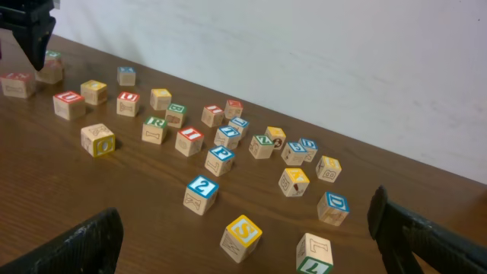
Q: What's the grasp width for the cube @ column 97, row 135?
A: about 4.4 cm
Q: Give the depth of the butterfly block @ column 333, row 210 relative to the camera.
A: about 33.2 cm
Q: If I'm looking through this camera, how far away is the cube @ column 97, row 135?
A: about 31.7 cm
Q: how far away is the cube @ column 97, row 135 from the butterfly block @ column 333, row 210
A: about 32.7 cm
